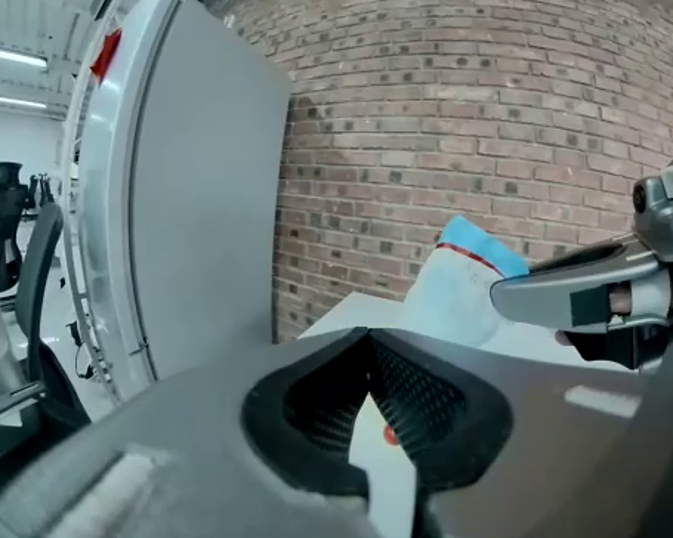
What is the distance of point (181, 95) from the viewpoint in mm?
353

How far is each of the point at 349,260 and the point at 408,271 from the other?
206 millimetres

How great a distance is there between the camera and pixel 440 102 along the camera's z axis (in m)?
0.517

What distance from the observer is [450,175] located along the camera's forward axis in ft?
1.869

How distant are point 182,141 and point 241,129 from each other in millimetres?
191

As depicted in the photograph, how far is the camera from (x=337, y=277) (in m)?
0.814

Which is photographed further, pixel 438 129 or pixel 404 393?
pixel 438 129

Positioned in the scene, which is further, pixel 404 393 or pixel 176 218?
pixel 176 218

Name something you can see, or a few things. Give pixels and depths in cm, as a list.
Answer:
- packet (468, 278): 14.4 cm

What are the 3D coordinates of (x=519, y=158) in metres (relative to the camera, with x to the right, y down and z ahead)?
(0.533, -0.300, 0.467)

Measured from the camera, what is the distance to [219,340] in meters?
0.674

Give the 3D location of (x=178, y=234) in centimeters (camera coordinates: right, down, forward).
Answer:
(-37.6, -6.7, 47.7)

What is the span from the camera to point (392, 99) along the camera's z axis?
1.886ft

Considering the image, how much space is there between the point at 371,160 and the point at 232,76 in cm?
48.8

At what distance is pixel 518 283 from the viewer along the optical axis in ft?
0.361

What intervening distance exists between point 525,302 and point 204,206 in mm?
635

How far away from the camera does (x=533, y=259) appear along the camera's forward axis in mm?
524
